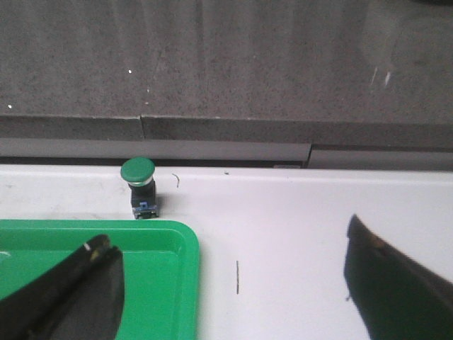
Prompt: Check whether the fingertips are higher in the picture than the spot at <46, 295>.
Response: yes

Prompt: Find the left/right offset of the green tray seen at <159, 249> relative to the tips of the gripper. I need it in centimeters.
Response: left: 7.9 cm

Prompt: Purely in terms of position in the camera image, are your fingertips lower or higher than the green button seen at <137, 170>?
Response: lower

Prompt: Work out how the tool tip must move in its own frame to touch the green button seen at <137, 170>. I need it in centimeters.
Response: left: 10.3 cm, down: 7.7 cm and forward: 26.8 cm

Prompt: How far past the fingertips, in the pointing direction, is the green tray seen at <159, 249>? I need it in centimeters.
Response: about 24.2 cm

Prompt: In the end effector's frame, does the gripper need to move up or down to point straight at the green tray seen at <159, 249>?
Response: down

